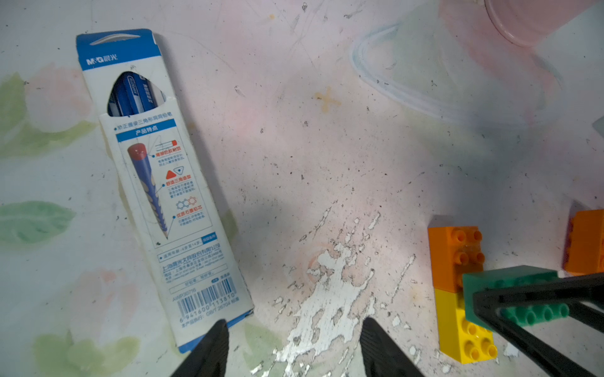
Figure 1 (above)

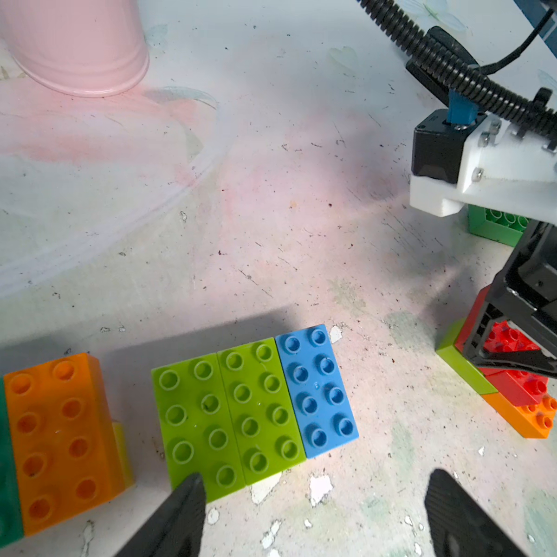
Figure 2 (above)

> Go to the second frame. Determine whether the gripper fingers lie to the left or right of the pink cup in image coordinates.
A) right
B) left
A
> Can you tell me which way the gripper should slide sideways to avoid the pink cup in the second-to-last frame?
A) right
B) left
B
